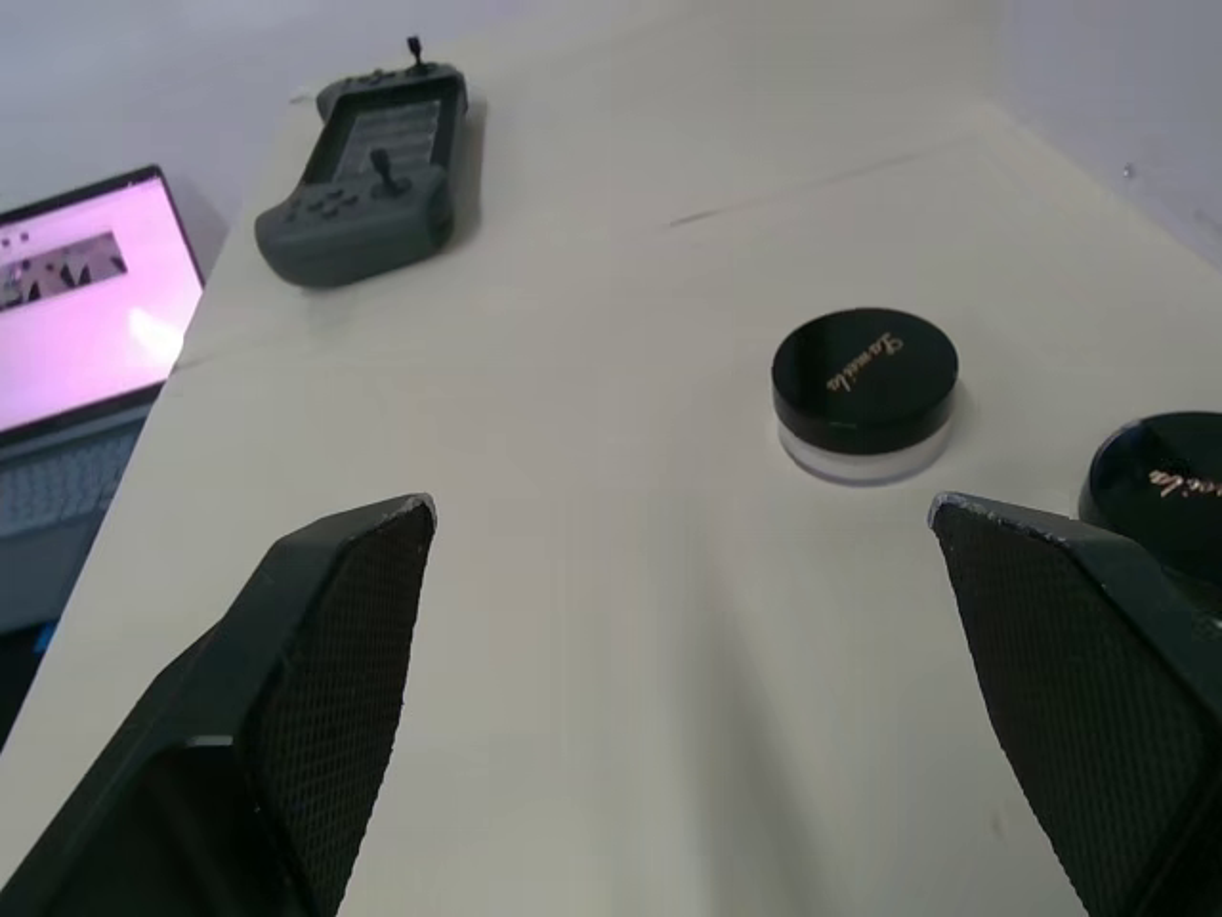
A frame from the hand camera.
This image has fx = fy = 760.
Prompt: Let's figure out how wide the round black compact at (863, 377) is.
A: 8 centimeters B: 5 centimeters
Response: B: 5 centimeters

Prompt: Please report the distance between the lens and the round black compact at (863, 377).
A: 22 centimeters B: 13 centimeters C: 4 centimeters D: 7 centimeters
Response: A: 22 centimeters

